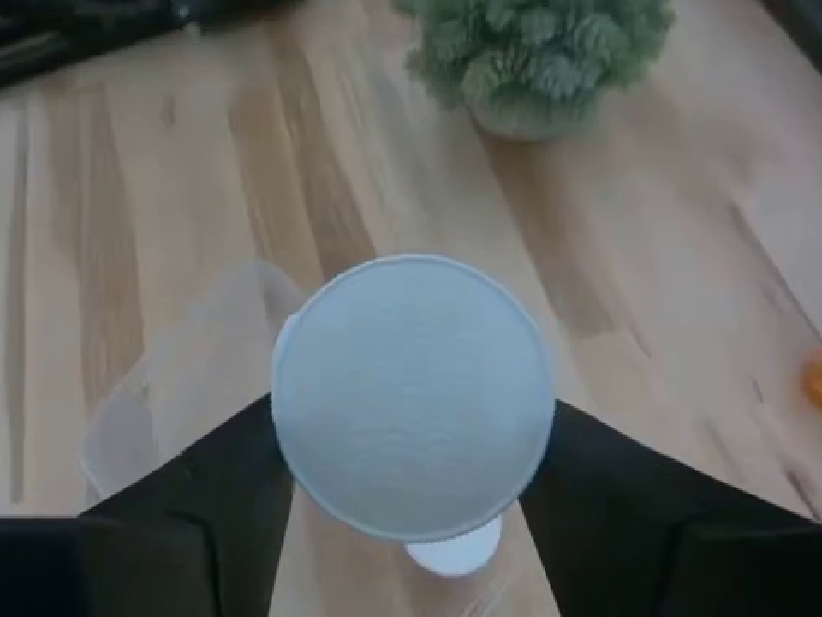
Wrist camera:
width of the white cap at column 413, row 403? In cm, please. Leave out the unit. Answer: 4.4
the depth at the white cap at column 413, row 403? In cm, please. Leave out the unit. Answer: 8.5
